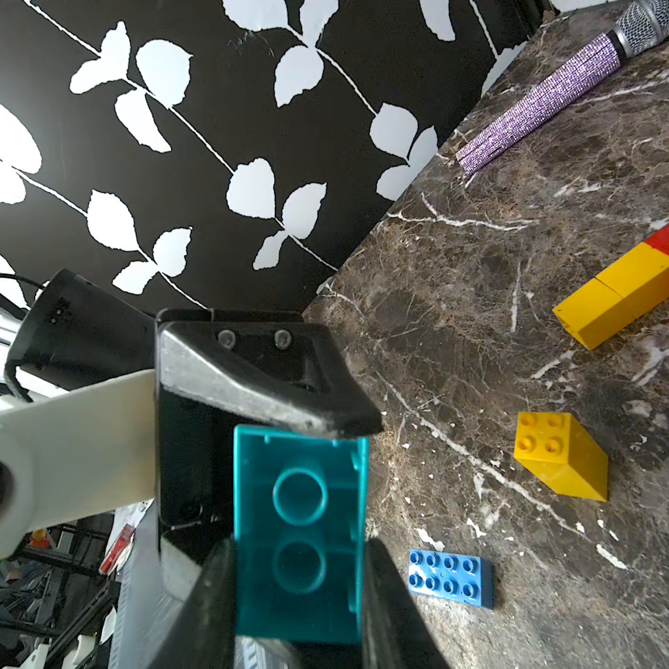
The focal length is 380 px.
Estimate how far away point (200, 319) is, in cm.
13.8
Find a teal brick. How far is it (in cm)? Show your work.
Position in the image: (299, 533)
Opposite edges: (234, 533), (364, 539)
Apparent size = √((364 - 234)² + (539 - 533)²) = 130 px
Actual size ≈ 3.1 cm
Depth = focal length × actual size / apparent size = 380 × 3.1 / 130 = 9.1 cm
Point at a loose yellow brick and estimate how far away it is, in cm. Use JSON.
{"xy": [559, 455], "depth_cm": 23.5}
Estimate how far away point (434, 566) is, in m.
0.32
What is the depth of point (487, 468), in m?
0.34
